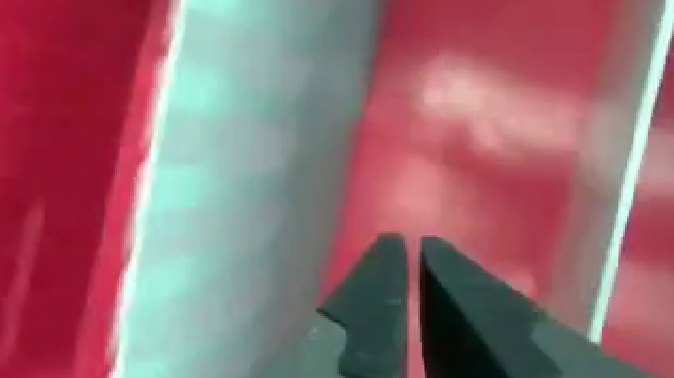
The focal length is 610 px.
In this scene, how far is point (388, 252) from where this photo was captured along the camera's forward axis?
9.8cm

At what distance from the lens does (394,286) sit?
8.3 cm

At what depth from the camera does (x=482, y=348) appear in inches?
2.69

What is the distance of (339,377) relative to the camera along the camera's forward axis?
6.1cm

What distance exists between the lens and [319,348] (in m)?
0.067

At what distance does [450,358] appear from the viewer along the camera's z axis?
0.082 m

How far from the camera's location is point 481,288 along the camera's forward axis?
8.3 centimetres

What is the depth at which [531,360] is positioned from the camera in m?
0.064

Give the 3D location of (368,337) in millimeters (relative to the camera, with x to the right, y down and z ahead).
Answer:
(4, 17, 69)

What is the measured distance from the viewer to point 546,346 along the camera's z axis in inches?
2.60
